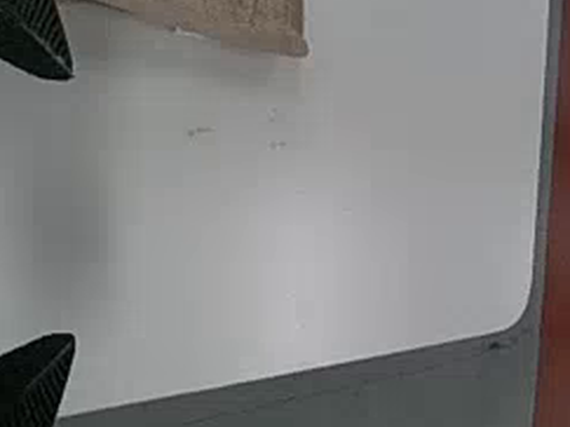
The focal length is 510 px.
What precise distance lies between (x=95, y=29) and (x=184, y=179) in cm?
8.2

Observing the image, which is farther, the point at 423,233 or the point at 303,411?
the point at 303,411

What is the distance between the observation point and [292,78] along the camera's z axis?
0.29 metres

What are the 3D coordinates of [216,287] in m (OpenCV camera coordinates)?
(-0.037, 0.040, 0.278)

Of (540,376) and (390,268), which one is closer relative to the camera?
(390,268)

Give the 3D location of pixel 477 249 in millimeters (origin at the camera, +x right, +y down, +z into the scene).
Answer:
(152, 29, 406)

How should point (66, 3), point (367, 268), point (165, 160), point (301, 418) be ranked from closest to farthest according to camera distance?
point (66, 3), point (165, 160), point (367, 268), point (301, 418)

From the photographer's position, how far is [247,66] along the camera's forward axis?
0.28 metres

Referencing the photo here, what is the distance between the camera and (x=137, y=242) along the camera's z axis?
0.25 meters

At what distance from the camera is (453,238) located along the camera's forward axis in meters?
0.39

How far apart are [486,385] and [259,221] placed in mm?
1846

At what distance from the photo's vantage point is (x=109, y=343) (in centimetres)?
24.7

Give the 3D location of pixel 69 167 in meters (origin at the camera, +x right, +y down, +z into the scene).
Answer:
(-0.099, -0.021, 0.229)

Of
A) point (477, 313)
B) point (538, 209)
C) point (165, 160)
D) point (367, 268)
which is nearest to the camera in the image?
point (165, 160)

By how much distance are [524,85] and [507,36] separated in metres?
0.04

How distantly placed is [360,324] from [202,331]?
11.5cm

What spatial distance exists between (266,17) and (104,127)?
104 millimetres

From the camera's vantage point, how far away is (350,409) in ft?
4.87

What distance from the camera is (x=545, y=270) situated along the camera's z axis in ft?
6.65

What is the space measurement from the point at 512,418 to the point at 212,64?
2121 millimetres

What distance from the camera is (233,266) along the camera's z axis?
0.928 ft

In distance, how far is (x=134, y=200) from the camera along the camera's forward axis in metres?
0.25

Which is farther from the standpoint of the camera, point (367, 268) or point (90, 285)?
point (367, 268)
